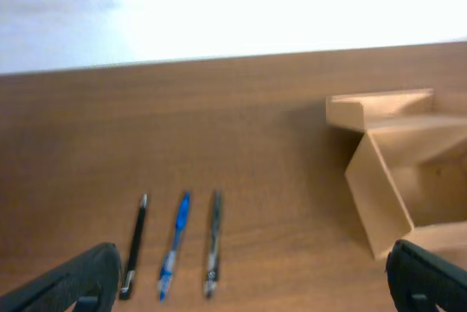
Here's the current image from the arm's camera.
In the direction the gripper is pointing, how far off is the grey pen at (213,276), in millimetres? 171 mm
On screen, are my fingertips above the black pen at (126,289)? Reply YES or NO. YES
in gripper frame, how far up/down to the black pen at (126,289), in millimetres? Down: 215 mm
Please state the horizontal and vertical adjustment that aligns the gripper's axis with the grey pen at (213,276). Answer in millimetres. Left: 53 mm and down: 209 mm
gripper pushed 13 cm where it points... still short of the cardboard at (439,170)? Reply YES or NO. YES
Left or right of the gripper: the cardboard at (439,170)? Right
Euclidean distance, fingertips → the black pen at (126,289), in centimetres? 30.7 cm
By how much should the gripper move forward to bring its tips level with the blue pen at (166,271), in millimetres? 175 mm
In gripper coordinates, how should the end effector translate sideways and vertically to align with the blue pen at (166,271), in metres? Left: 0.110 m and down: 0.205 m
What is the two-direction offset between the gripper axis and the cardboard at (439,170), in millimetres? Right: 287 mm and down: 139 mm
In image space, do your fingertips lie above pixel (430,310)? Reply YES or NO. YES
